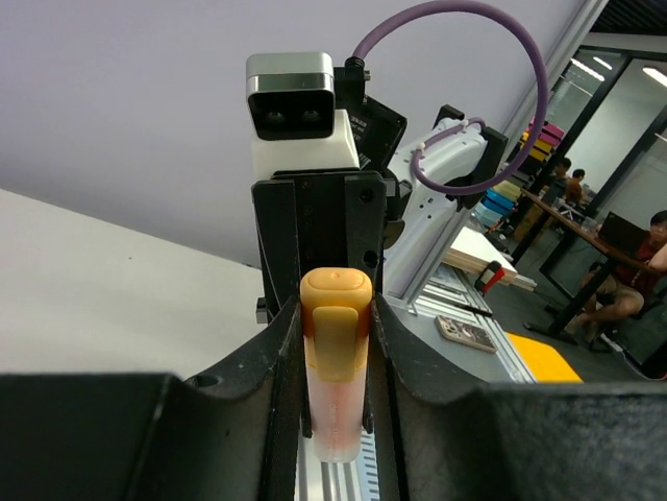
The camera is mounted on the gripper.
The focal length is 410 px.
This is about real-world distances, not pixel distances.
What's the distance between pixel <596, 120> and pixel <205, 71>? roughly 526.9 cm
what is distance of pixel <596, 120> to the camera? 468.5 cm from the camera.
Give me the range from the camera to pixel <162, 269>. Depth: 68.1 cm.
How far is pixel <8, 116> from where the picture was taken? I'd estimate 68.2 cm.
